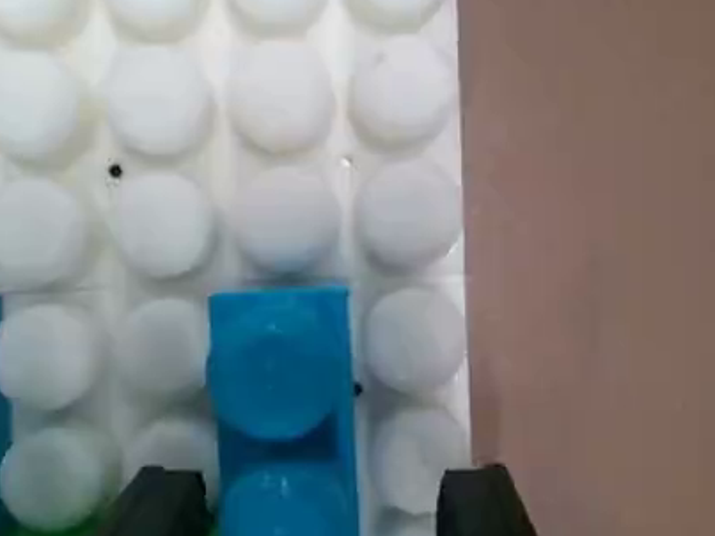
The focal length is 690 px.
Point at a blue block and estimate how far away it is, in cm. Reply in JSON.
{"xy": [279, 446], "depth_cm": 14.2}
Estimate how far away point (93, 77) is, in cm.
17.9
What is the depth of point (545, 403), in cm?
21.4
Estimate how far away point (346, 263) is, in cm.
18.4
